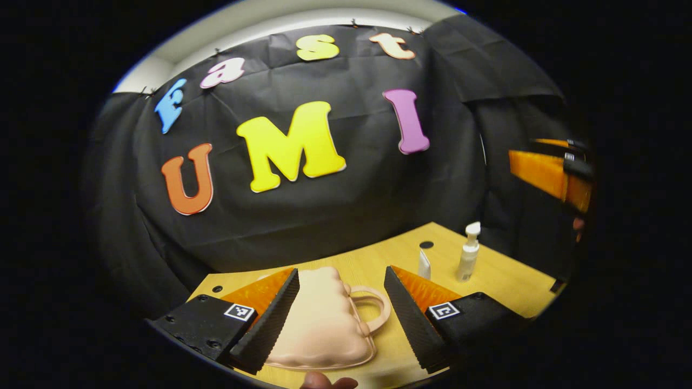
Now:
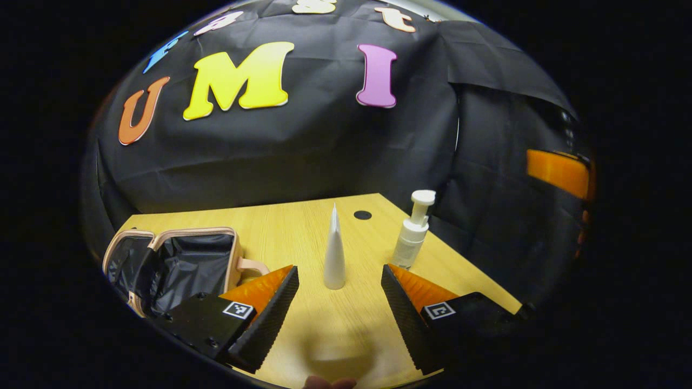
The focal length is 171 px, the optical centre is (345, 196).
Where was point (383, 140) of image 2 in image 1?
[428, 178]
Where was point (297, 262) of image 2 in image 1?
hidden
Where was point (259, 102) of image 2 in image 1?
[322, 170]
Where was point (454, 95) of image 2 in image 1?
[470, 113]
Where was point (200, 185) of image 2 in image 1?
[282, 246]
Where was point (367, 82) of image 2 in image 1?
[403, 132]
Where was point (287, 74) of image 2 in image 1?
[336, 139]
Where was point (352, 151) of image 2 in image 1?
[408, 194]
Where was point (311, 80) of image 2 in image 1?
[358, 140]
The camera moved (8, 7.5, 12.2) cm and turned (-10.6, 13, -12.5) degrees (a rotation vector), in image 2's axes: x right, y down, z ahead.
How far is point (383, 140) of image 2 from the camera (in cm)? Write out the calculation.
Same point in image 1: (428, 178)
Lens distortion: too large to triangulate
Depth by eye ≈ 54.7 cm
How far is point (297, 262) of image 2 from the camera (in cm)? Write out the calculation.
Same point in image 1: hidden, so can't triangulate
Depth by eye ≈ 30.3 cm
